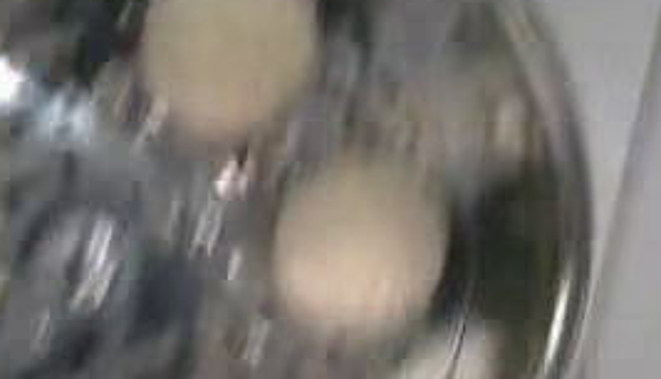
Measure the spot at pixel (414, 18) to the spot at pixel (642, 137), straight line. Give it in mm.
336
Camera distance of the spot at pixel (642, 137), in mm?
650
What's the depth of the spot at pixel (414, 18) in this frame, in mm?
374
Measure the straight-line distance from the spot at pixel (149, 266) to the spot at pixel (528, 107). Give it in mm.
163
If I'm looking through this camera, how far away is the spot at pixel (538, 224), in mm?
331
what is distance of the spot at pixel (11, 229) to the camera
Give it in mm.
313
Looking at this photo, what's the depth of the spot at pixel (417, 184), in mm?
349
